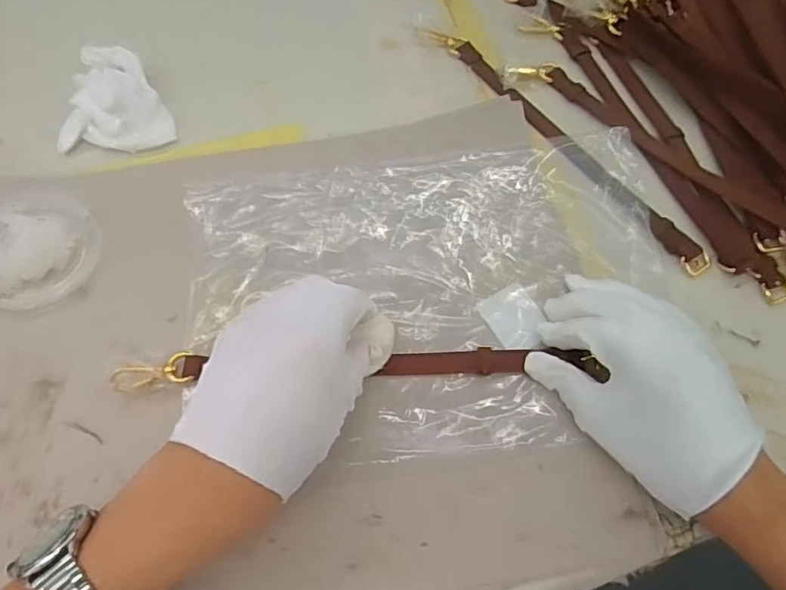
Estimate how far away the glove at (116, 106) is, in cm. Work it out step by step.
Edge pixels: (58, 133), (176, 133)
Actual size ≈ 10.6 cm
Size in the image = 176 - 58 = 118 px
Focal length ≈ 510 px
Distance from the camera = focal length · actual size / size in the image = 510 · 10.6 / 118 = 45.8 cm
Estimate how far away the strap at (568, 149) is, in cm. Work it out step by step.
Edge pixels: (434, 30), (705, 271)
Actual size ≈ 31.8 cm
Size in the image = √((705 - 434)² + (271 - 30)²) = 363 px
Distance from the camera = focal length · actual size / size in the image = 510 · 31.8 / 363 = 44.7 cm
